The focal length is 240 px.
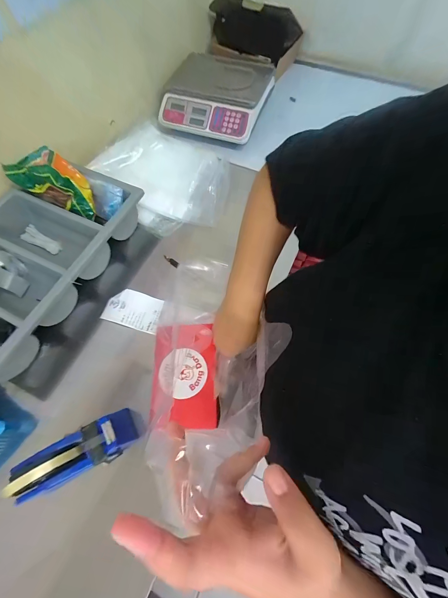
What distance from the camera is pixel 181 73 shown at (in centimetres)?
86.3

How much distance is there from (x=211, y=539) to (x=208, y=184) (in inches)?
24.00

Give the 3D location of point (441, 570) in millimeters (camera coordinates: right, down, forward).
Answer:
(134, 167, 146)

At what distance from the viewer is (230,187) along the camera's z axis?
654 millimetres

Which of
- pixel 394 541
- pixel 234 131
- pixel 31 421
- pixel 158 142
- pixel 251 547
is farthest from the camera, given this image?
pixel 234 131

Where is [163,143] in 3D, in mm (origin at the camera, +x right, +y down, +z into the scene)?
(-171, -439, 675)

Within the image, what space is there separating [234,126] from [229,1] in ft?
1.596

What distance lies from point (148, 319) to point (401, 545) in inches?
18.62

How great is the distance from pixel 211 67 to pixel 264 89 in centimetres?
19.3

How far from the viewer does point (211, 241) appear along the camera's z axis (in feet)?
2.223

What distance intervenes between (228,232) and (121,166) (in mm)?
347

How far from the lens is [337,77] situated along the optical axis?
0.934 m

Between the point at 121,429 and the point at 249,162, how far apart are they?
125.6 cm

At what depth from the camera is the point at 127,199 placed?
1.796 ft

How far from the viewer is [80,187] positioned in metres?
0.532

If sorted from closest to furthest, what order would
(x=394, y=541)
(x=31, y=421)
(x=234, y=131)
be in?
(x=394, y=541) → (x=31, y=421) → (x=234, y=131)

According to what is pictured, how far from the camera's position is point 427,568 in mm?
150

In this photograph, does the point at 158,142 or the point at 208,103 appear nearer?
the point at 158,142

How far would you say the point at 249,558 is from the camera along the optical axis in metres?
0.131

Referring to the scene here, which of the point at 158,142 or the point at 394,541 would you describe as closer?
the point at 394,541

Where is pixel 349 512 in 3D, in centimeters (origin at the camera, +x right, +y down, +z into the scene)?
(9.9, 16.8, 18.8)

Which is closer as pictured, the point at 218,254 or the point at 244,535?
the point at 244,535

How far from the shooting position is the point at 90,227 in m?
0.518
